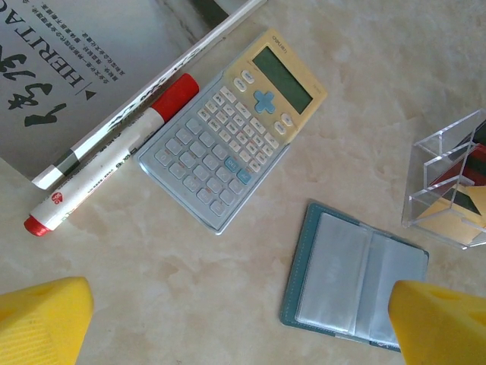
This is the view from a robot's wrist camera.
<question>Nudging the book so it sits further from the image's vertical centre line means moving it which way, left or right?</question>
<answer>Left</answer>
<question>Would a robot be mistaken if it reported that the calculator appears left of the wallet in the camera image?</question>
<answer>No</answer>
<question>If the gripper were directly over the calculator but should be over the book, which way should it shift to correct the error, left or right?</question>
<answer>Left</answer>
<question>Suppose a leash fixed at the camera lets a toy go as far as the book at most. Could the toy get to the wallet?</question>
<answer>No</answer>
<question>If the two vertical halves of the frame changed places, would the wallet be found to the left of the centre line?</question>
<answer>Yes</answer>
